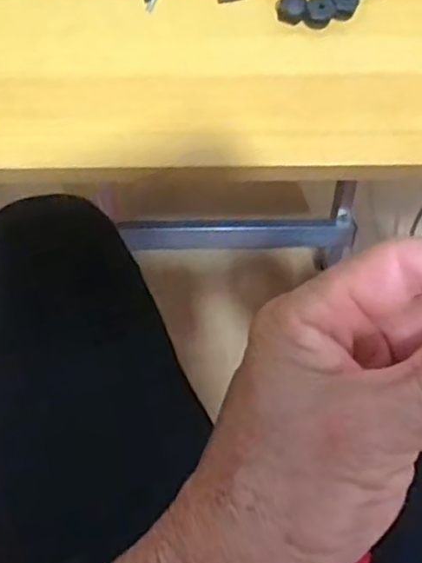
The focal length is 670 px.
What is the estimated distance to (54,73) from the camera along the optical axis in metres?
0.304

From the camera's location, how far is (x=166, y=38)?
31.1 cm

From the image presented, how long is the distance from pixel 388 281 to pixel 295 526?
0.230 feet

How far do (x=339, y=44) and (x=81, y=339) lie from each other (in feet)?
0.761

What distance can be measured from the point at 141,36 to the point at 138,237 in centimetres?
49.5

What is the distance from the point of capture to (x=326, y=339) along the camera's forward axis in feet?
0.624

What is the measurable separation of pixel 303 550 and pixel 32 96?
0.737 ft

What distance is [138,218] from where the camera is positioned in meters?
0.793

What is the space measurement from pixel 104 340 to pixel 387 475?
0.275 meters

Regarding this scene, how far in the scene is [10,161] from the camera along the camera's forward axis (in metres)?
0.286

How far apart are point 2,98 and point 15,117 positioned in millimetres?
13

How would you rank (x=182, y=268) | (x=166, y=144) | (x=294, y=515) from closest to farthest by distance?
1. (x=294, y=515)
2. (x=166, y=144)
3. (x=182, y=268)

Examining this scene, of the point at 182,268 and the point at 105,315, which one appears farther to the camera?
the point at 182,268

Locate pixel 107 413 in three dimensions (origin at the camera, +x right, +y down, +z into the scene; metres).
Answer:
(-0.063, 0.080, 0.411)

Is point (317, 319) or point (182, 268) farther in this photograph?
point (182, 268)

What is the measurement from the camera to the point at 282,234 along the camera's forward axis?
0.777 metres

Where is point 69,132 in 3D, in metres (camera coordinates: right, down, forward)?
(-0.064, -0.067, 0.294)

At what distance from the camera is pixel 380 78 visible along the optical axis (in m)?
0.312

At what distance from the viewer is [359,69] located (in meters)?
0.313

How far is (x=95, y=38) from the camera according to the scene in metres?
0.309

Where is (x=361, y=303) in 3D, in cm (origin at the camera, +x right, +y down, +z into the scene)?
(4.3, 0.6, 19.2)

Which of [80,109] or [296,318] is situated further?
[80,109]

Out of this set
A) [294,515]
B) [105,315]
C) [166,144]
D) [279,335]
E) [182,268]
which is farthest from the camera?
[182,268]
